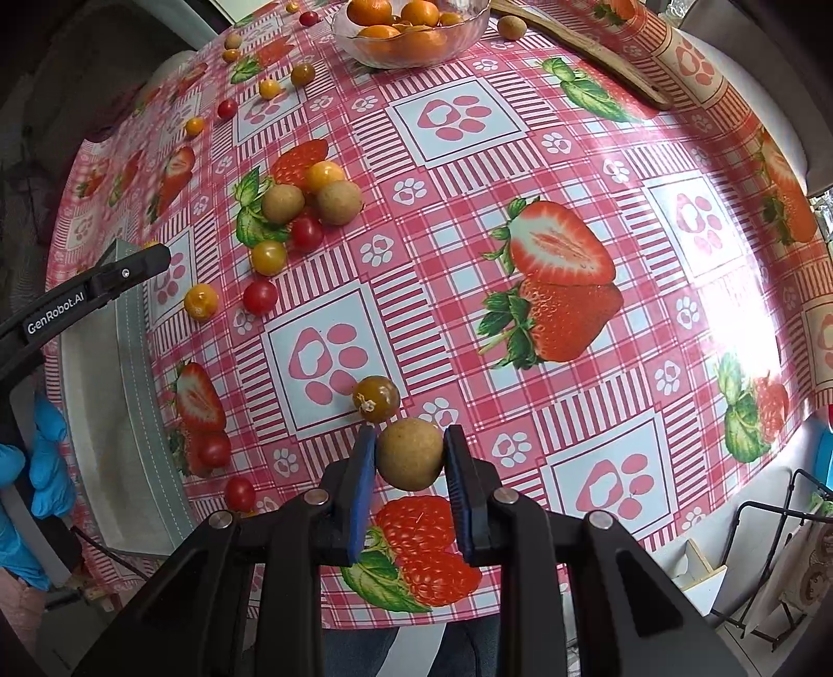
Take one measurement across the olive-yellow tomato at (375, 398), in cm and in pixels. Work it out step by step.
Physical span: about 2.2 cm
Edge pixels: (359, 412), (394, 384)
Span in the image = sqrt((394 - 359)^2 + (412 - 384)^2) = 45 px
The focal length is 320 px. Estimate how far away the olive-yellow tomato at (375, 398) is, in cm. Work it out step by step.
Distance = focal length * physical span / span in the image = 320 * 2.2 / 45 = 15.6 cm
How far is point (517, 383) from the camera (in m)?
0.151
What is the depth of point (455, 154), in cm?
16.4
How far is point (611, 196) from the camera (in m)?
0.142
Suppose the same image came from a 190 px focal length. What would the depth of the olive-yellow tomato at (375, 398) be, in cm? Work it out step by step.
Distance = focal length * physical span / span in the image = 190 * 2.2 / 45 = 9.3 cm
